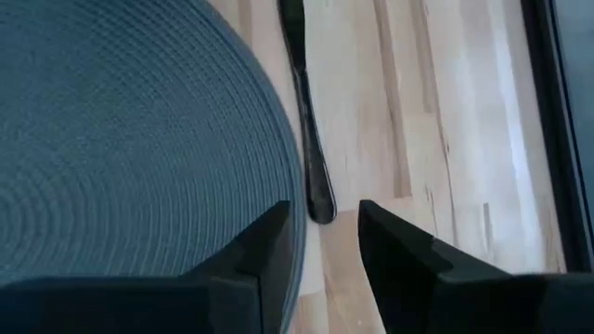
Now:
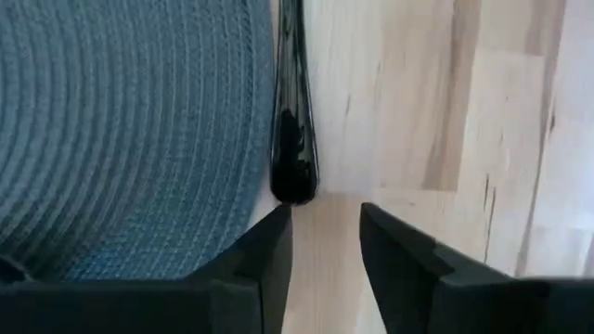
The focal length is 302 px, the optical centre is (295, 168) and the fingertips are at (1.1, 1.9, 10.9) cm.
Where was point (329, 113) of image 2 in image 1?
[336, 168]
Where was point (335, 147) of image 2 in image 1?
[343, 186]
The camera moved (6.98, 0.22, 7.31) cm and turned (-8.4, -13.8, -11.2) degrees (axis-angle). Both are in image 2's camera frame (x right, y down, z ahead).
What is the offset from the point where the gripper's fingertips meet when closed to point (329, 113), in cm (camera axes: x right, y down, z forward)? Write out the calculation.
In image 1: (336, 168)
Lens distortion: small
Without the rotation = (336, 168) rotated by (8.4, 13.8, 11.2) degrees = (418, 138)
Disparity in x = 418 - 329 = 89 px
Pixels from centre = 418 - 295 = 123 px
Depth = (focal length * move right - pixels from centre * move ahead) / disparity = (302 * 6.98 - 123 * 7.31) / 89 = (2107.96 - 899.13) / 89 = 1208.83 / 89 = 13.6 cm
Right of the camera = (x - centre x) * depth / focal length = (329 - 295) * 13.6 / 302 = 1.5 cm
Down from the camera = (y - centre y) * depth / focal length = (113 - 168) * 13.6 / 302 = -2.5 cm
Offset = (right, down, depth) - fingertips = (1.5, -2.5, 13.6) - (1.1, 1.9, 10.9) = (0.4, -4.4, 2.7) cm
Is that point where the fingertips would close? no
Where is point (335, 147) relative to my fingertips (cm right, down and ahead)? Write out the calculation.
In image 1: (343, 186)
Lens distortion: small
Without the rotation = (343, 186) rotated by (8.4, 13.8, 11.2) degrees = (421, 159)
Disparity in x = 421 - 335 = 86 px
Pixels from centre = 421 - 295 = 126 px
Depth = (focal length * move right - pixels from centre * move ahead) / disparity = (302 * 6.98 - 126 * 7.31) / 86 = (2107.96 - 921.06) / 86 = 1186.9 / 86 = 13.8 cm
Right of the camera = (x - centre x) * depth / focal length = (335 - 295) * 13.8 / 302 = 1.8 cm
Down from the camera = (y - centre y) * depth / focal length = (147 - 168) * 13.8 / 302 = -1.0 cm
Offset = (right, down, depth) - fingertips = (1.8, -1.0, 13.8) - (1.1, 1.9, 10.9) = (0.7, -2.9, 2.9) cm
Is that point where the fingertips would close? no
